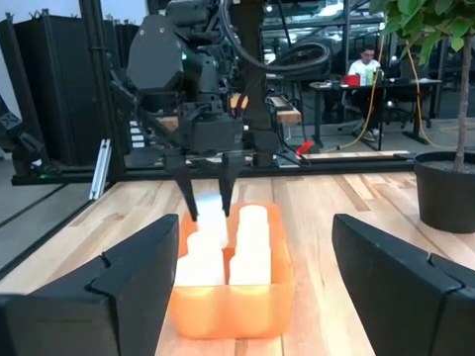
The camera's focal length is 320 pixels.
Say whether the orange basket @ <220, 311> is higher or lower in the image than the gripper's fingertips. Lower
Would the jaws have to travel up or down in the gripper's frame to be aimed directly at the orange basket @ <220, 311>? Down
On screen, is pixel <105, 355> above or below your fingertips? Below
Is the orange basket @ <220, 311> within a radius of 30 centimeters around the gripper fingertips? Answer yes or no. Yes
